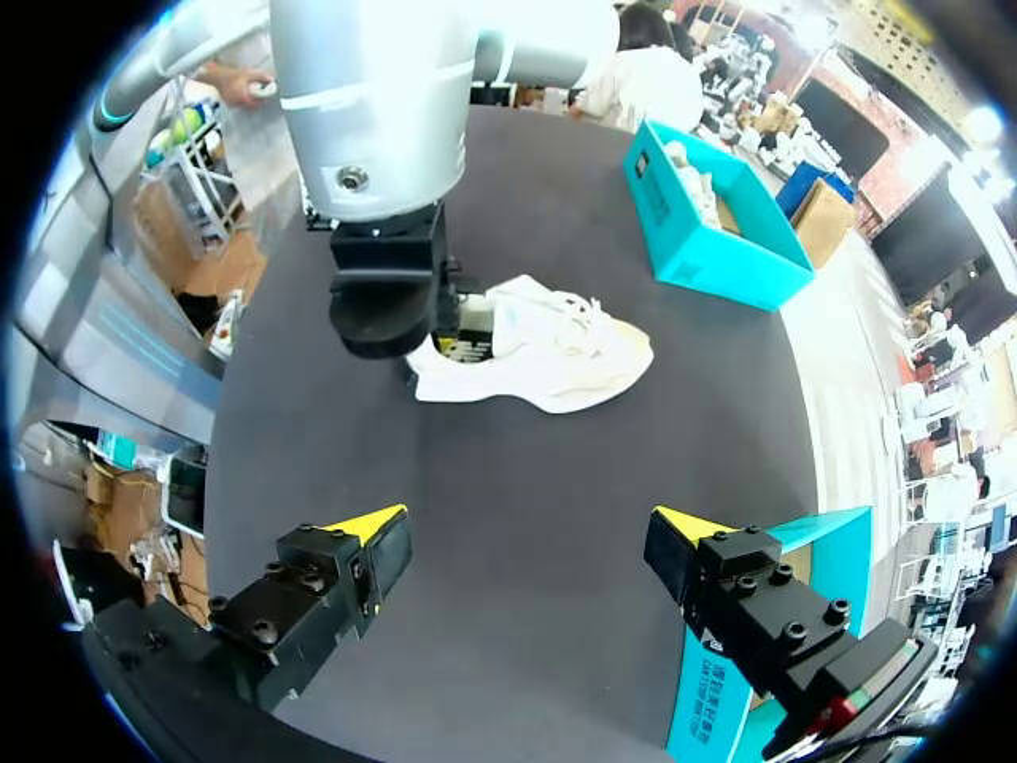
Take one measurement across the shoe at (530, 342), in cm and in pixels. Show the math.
Actual size ≈ 12.4 cm
Edge pixels: (526, 399), (536, 282)
Size in pixels = sqrt((536 - 526)^2 + (399 - 282)^2) = 117 px
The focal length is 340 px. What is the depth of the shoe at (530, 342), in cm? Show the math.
Depth = focal length * actual size / size in pixels = 340 * 12.4 / 117 = 36.0 cm
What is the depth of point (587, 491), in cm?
36.9
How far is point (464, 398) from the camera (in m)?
0.36
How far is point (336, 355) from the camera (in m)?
0.37
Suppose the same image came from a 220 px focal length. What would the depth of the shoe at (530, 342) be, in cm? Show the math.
Depth = focal length * actual size / size in pixels = 220 * 12.4 / 117 = 23.3 cm
